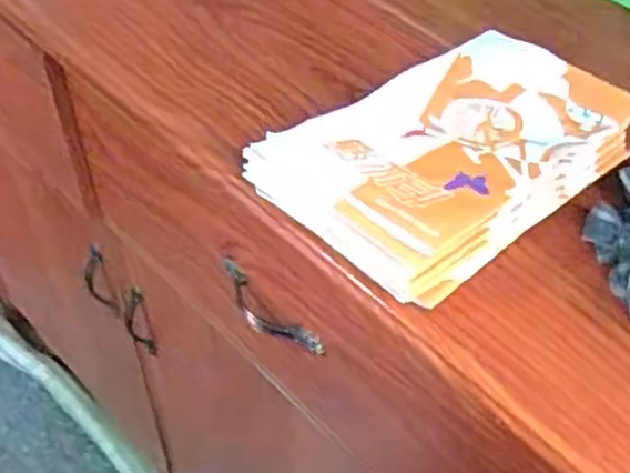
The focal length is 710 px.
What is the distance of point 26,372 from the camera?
46.87 inches

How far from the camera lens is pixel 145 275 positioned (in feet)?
2.262

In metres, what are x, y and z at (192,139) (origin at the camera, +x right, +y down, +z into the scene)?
(-0.069, -0.056, 0.457)

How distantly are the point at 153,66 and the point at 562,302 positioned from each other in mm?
329

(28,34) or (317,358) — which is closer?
(317,358)

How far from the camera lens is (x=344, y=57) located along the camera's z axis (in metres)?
0.541

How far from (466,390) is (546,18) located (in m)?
0.372

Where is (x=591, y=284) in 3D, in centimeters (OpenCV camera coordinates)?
(15.2, 2.6, 36.7)

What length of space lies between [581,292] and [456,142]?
11.2 centimetres

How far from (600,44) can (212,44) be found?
0.302 meters

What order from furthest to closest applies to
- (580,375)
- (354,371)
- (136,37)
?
(136,37) → (354,371) → (580,375)

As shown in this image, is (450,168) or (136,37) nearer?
(450,168)

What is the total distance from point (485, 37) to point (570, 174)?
0.134 m

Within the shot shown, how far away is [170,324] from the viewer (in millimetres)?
707

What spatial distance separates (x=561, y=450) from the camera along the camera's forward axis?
0.963ft

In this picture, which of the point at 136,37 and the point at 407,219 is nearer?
the point at 407,219

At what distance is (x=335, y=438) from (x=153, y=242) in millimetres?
234

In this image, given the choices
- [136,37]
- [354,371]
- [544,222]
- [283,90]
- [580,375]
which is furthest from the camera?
[136,37]

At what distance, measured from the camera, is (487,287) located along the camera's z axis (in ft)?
1.214

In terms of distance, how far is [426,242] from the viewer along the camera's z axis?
342mm

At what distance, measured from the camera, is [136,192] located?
2.023 ft

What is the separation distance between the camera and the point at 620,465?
11.33 inches

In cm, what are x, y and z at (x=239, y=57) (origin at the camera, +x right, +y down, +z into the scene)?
(-4.8, -12.4, 53.8)
